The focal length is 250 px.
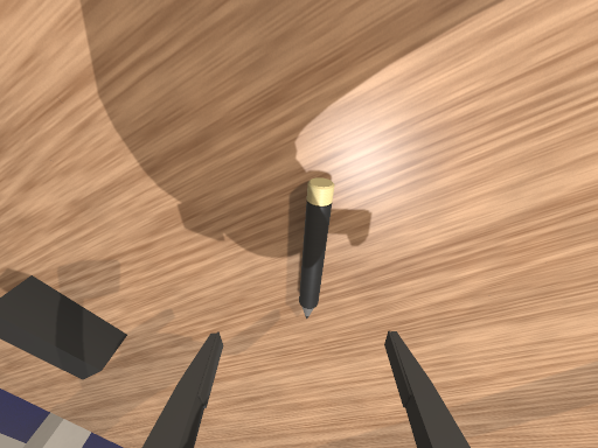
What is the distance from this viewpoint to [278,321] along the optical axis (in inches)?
8.79

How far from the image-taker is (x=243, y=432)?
36.7cm

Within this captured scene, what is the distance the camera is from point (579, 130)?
0.125 meters

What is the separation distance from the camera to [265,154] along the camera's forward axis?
0.470 feet

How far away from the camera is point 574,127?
12.5cm

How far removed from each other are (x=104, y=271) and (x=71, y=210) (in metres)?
0.057

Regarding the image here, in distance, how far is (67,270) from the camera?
20.7 centimetres

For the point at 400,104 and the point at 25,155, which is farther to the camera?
the point at 25,155

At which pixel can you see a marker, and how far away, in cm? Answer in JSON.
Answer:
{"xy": [314, 240], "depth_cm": 15.4}

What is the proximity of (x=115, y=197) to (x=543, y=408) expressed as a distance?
462mm

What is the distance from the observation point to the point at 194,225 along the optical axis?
17.4 centimetres

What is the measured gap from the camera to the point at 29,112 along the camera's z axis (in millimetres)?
140

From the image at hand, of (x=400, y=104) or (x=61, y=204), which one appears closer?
(x=400, y=104)

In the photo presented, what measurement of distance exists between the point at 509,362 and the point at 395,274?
0.162m

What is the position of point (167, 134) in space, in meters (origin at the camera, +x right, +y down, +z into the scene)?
(-0.075, -0.051, 0.141)

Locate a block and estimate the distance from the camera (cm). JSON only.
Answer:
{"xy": [57, 329], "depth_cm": 21.0}

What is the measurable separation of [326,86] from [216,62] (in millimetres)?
55

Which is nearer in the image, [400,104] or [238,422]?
[400,104]

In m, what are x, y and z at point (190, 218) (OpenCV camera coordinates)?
(-0.075, -0.004, 0.171)
